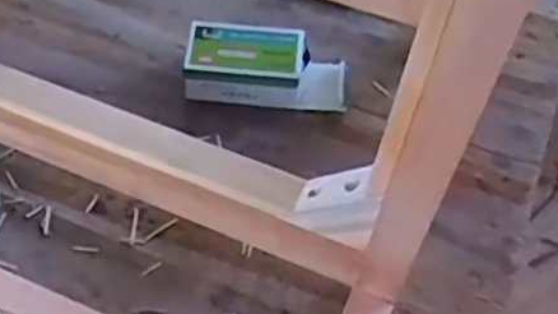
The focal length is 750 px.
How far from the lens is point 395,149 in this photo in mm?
455

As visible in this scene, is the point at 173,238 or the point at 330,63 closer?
the point at 173,238

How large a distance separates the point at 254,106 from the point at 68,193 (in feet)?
0.688

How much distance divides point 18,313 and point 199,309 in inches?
7.50

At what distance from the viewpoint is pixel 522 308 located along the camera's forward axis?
57.94 inches

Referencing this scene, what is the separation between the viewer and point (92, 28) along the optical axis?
2.599 feet

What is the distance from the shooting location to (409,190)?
18.62 inches

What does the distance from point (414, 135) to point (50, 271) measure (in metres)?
0.394

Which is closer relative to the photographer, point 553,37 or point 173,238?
point 173,238

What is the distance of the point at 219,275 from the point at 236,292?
0.075ft

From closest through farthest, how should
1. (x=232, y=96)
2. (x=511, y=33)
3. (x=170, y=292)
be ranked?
(x=511, y=33) < (x=170, y=292) < (x=232, y=96)

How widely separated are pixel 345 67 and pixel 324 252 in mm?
282

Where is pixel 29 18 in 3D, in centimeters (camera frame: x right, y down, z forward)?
(-27.1, -15.1, 80.1)

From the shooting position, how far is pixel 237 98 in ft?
2.520

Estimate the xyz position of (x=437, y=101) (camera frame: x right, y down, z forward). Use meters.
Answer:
(0.085, -0.030, 0.409)

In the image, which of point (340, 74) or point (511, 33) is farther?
point (340, 74)

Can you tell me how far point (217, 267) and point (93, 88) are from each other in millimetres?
237

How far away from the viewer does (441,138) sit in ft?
1.401

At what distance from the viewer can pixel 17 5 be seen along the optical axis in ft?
2.649

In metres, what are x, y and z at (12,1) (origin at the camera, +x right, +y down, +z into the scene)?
(-0.294, -0.171, 0.810)

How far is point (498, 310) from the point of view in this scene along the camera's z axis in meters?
0.692

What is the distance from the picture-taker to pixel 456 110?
403 mm

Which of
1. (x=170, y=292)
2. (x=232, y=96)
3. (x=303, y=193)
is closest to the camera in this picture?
(x=303, y=193)
